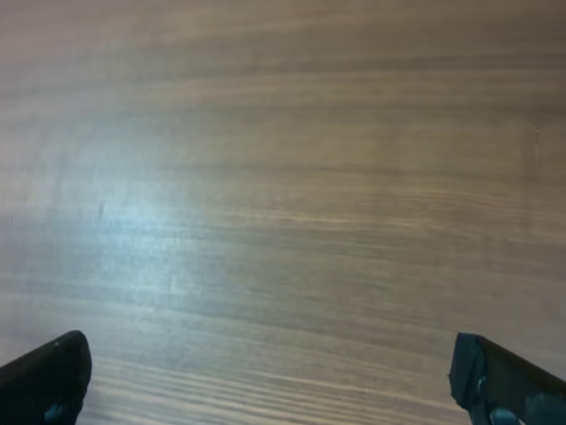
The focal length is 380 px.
camera to the spot at pixel (501, 226) distance pls
Reply in plain English. I'd say 0.289 meters.
Which is farther away in this picture, the spot at pixel (471, 302) or the spot at pixel (248, 146)? Reply in plain English. That's the spot at pixel (248, 146).
Looking at this photo, what's the depth of the spot at pixel (478, 229)? Reply in plain English. The depth is 0.292 meters.
Report the point-to-point distance between the spot at pixel (368, 207) and the spot at pixel (478, 229). Reply in plain English. roughly 0.084 meters
What's the spatial distance between the spot at pixel (471, 302) and the spot at pixel (563, 43)? Reply in plain English. I get 0.230 meters.
Is the spot at pixel (368, 207) less than 0.2 meters away from where the picture was taken? No
Give the depth of the spot at pixel (543, 162) relative to the camera. Reply in plain English. Its depth is about 0.295 meters.
Work out how far the spot at pixel (563, 43) is from the camera's viewpoint. Reply in plain English. Maybe 0.317 meters.
